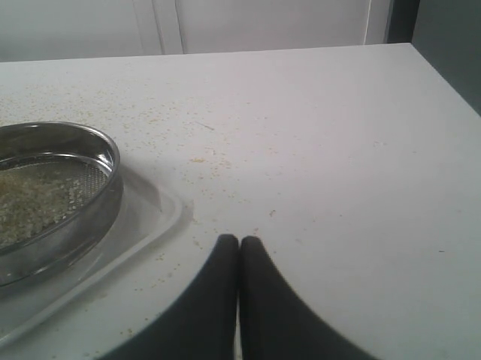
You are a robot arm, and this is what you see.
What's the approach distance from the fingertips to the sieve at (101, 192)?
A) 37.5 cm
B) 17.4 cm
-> B
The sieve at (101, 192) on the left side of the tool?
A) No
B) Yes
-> B
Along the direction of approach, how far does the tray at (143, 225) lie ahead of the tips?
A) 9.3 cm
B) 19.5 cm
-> B
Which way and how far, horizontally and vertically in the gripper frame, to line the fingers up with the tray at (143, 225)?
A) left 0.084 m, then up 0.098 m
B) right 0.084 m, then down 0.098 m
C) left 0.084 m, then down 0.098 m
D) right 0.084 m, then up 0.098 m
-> C
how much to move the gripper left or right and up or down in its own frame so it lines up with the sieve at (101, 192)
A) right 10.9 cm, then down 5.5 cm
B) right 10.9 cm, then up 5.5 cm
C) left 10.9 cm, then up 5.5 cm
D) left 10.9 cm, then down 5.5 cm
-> D
